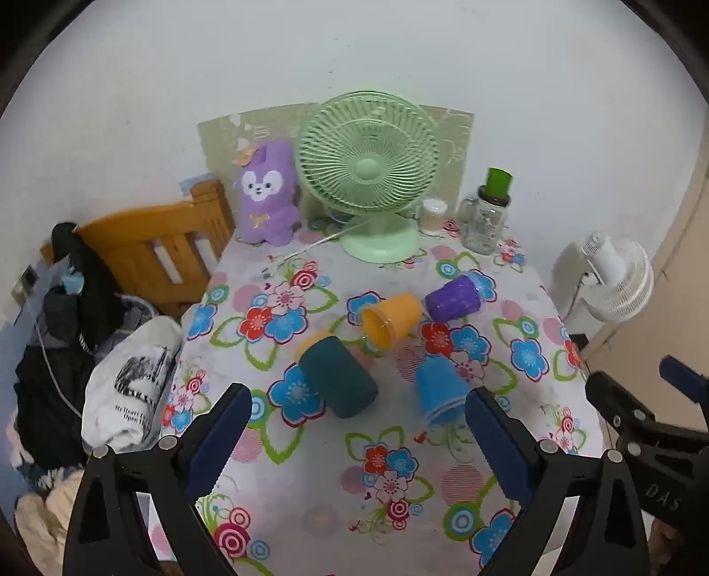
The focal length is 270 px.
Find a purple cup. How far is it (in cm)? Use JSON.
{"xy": [454, 301], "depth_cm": 40.7}
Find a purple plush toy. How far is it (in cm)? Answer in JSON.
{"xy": [266, 180], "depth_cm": 49.3}
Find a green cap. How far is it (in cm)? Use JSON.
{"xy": [498, 183], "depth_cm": 44.3}
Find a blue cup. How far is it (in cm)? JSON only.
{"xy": [442, 388], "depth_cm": 31.0}
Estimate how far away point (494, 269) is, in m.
0.536
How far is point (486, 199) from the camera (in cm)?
47.1
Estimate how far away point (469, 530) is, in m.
0.237
